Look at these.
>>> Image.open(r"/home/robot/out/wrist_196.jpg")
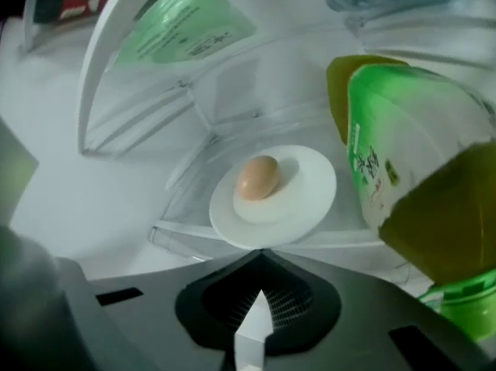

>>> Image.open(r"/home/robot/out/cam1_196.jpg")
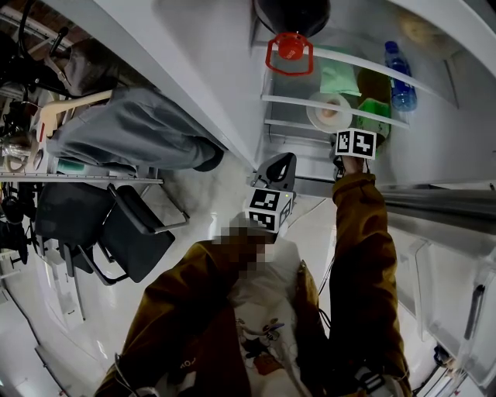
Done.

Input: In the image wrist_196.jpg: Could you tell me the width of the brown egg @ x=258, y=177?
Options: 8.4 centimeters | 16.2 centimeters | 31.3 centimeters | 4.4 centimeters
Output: 4.4 centimeters
